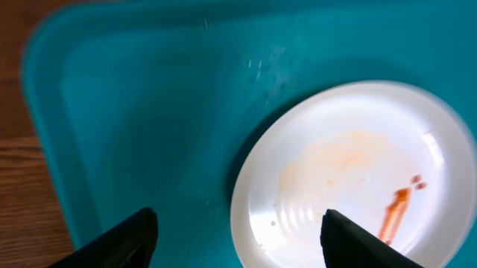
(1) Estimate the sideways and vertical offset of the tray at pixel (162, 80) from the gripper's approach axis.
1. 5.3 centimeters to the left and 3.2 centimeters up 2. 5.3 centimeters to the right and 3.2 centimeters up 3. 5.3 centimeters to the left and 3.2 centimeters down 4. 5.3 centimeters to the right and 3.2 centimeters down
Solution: 1
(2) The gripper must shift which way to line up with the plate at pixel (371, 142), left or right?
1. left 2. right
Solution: 2
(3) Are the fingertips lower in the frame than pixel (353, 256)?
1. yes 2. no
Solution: 2
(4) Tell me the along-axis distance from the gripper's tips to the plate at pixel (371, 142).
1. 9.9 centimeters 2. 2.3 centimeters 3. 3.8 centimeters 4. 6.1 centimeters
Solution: 1
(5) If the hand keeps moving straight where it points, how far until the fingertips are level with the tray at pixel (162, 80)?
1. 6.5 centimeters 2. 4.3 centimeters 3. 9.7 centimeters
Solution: 3
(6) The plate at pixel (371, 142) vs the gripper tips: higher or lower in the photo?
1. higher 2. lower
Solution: 1
